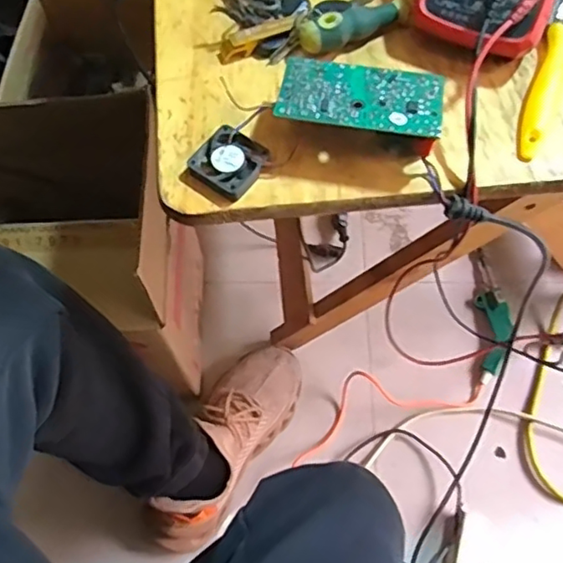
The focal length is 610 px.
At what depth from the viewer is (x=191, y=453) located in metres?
0.674

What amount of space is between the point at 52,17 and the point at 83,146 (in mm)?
448

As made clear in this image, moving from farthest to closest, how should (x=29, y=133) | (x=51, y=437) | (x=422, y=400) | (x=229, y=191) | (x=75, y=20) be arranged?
(x=75, y=20), (x=422, y=400), (x=29, y=133), (x=51, y=437), (x=229, y=191)

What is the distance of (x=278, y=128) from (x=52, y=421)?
0.337 m

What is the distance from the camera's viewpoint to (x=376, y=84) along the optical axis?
37.4cm

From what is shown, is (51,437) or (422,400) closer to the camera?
(51,437)

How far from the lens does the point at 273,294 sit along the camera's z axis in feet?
3.089

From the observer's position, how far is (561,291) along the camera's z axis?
907 millimetres

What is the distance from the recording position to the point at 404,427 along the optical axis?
2.786 feet

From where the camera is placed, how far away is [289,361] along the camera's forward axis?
33.36 inches

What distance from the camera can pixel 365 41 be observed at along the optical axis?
0.428 m

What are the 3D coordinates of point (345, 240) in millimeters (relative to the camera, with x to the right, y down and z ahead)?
(101, -65, 952)

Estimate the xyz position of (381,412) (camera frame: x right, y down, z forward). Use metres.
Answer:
(0.141, 0.184, 0.860)

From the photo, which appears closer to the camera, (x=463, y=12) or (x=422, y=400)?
(x=463, y=12)

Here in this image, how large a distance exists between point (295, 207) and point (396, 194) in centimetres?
6.3

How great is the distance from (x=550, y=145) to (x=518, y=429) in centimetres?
56.0

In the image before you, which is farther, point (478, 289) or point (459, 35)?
point (478, 289)

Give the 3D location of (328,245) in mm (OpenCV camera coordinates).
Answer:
(74, -57, 955)

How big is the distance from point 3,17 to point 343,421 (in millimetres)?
990

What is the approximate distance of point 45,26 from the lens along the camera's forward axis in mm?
990

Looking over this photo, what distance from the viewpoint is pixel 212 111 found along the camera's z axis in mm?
409

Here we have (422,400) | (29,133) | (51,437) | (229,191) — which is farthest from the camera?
(422,400)

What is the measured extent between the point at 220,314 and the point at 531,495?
0.501 metres
